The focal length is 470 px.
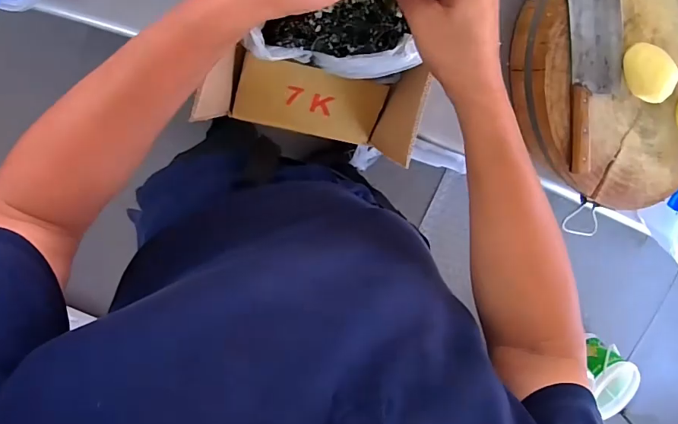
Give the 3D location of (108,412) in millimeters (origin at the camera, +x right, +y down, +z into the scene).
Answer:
(-105, 95, 184)

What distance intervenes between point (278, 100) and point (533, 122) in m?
0.368

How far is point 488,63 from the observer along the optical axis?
0.310 metres

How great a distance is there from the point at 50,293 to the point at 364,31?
0.359 metres

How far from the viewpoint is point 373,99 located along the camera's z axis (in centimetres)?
53.0

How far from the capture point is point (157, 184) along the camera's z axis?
537 mm

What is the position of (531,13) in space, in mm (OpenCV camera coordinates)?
(281, -278, 590)

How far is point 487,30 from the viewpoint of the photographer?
0.301 meters

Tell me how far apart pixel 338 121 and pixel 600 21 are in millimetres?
392

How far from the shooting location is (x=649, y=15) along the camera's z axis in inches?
21.52

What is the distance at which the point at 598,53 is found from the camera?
0.547 meters

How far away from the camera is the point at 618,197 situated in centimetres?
64.3

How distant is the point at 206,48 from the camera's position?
26.9 centimetres

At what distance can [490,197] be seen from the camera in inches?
13.70

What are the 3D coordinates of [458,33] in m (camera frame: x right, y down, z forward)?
(0.084, -0.121, 0.299)
